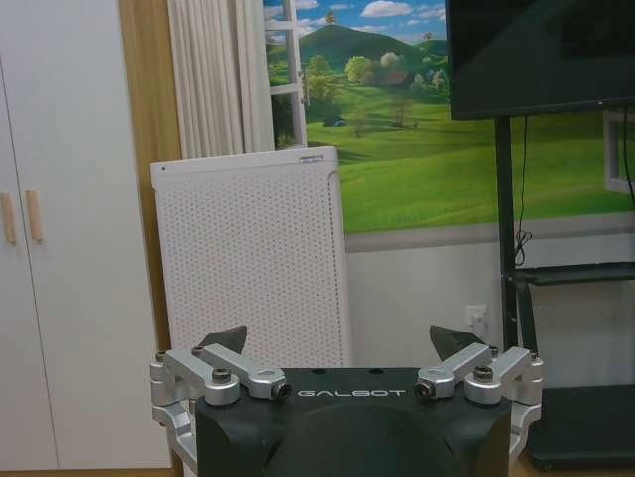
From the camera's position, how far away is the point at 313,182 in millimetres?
1113

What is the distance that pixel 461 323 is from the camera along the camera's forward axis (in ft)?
5.35

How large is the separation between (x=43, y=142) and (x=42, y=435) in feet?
3.18

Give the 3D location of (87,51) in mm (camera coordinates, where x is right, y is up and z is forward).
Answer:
(-691, 578, 1157)

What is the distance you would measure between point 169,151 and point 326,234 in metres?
0.71

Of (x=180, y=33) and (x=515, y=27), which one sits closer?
(x=515, y=27)

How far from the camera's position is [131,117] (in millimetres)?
1173

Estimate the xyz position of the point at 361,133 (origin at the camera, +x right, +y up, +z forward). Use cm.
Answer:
(17.2, 45.2, 159.1)

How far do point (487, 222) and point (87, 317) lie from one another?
149.7 cm

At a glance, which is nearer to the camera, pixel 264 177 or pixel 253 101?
pixel 264 177

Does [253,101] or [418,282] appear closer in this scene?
[253,101]

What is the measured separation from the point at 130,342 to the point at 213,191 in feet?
1.84

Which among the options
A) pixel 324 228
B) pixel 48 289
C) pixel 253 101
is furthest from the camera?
pixel 253 101

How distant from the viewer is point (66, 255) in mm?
1229

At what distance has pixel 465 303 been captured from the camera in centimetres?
162.1

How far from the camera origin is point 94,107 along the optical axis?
117.1 centimetres

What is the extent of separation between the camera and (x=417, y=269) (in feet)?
5.33

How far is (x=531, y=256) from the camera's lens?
157.6 cm

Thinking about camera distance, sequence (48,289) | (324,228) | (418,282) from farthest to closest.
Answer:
(418,282), (48,289), (324,228)

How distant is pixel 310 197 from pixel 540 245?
1.03 meters

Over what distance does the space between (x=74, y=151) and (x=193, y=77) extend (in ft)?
1.75

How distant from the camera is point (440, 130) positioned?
156.0cm

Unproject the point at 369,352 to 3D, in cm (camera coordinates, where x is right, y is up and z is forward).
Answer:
(21.7, -46.2, 168.6)
